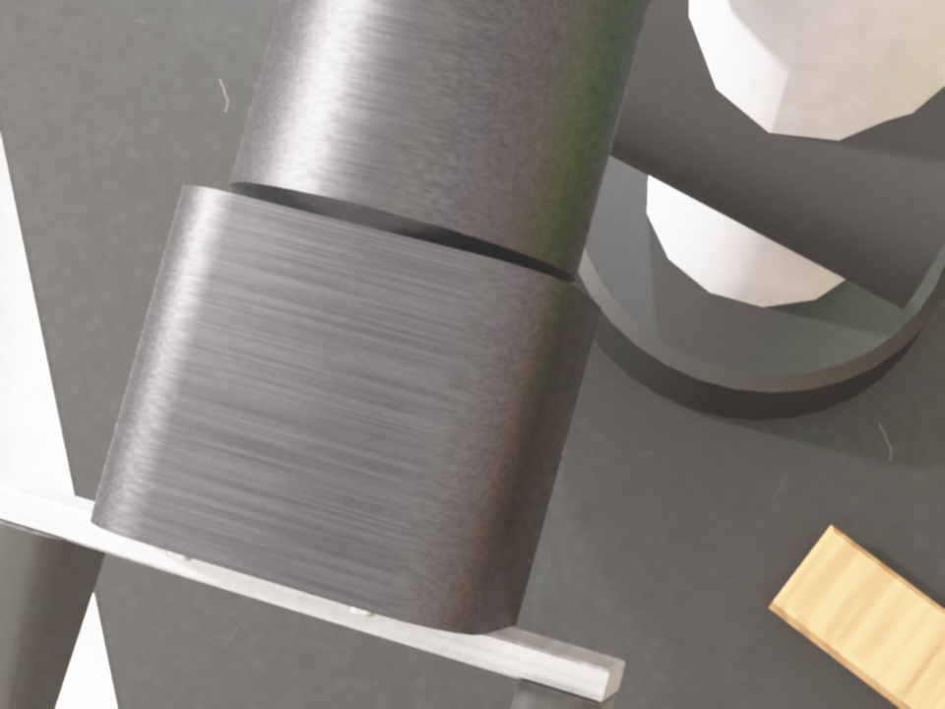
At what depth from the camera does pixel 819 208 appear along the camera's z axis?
1.409 feet

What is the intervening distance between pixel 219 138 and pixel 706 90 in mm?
212

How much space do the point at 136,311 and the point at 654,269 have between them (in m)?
0.17

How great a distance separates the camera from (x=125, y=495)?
301 millimetres

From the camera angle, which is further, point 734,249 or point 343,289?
point 734,249

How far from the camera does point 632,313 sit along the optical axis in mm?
525

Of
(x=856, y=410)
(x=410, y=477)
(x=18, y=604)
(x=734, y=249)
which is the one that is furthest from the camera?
(x=856, y=410)

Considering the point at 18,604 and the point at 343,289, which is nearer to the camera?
the point at 343,289

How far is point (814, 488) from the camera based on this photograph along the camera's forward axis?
543 millimetres

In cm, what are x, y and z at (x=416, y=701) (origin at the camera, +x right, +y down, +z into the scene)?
(-1.6, 10.2, 52.0)

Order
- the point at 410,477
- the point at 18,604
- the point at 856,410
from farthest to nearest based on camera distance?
the point at 856,410 > the point at 18,604 > the point at 410,477

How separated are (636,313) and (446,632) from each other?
0.766 feet

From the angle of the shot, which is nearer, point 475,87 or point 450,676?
point 475,87

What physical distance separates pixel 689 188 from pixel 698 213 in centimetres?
3.5

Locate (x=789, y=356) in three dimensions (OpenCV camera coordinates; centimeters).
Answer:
(9.3, 0.1, 52.0)

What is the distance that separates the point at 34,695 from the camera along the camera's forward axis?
0.33m

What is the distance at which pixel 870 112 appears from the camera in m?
0.40

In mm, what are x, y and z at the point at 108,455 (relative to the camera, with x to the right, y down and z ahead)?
(-64, 18, 309)

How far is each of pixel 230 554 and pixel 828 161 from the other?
7.61 inches

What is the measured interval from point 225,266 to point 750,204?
7.14 inches

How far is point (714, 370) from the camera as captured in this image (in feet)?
1.71

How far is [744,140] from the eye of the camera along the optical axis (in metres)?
0.43

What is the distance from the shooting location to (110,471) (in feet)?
1.00
